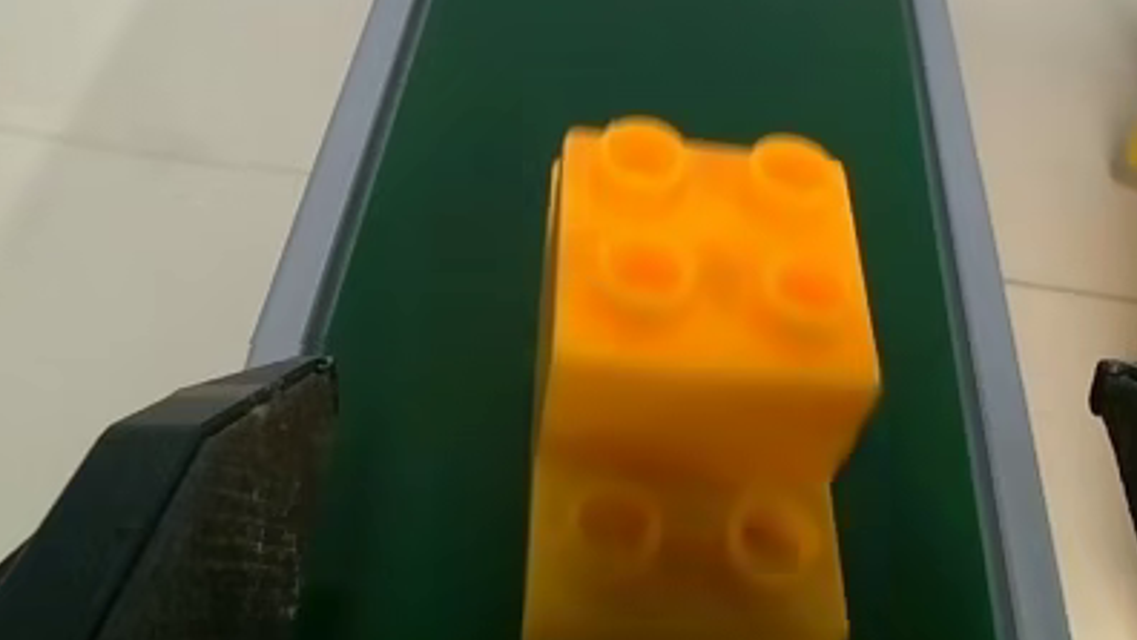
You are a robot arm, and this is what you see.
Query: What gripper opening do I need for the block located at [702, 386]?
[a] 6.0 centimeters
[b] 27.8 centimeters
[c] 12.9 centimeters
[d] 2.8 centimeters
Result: d
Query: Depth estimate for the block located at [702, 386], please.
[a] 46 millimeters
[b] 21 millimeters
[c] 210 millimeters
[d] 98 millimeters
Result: d
